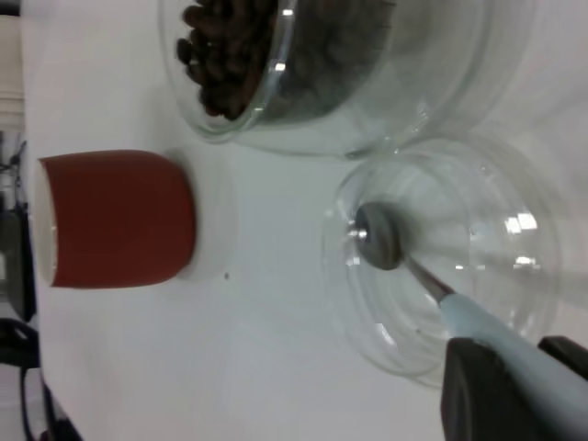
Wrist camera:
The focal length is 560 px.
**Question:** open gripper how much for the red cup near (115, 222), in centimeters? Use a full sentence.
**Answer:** The true width of the red cup near (115, 222) is 11.2 cm.

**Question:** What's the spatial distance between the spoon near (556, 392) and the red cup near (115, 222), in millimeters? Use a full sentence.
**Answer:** The vector from the spoon near (556, 392) to the red cup near (115, 222) has a length of 283 mm.

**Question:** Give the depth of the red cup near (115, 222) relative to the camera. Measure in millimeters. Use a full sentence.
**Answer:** The red cup near (115, 222) sits 335 mm from the camera.

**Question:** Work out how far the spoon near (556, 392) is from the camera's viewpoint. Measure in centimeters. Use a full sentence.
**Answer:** From where the picture was taken, the spoon near (556, 392) is about 9.7 cm away.

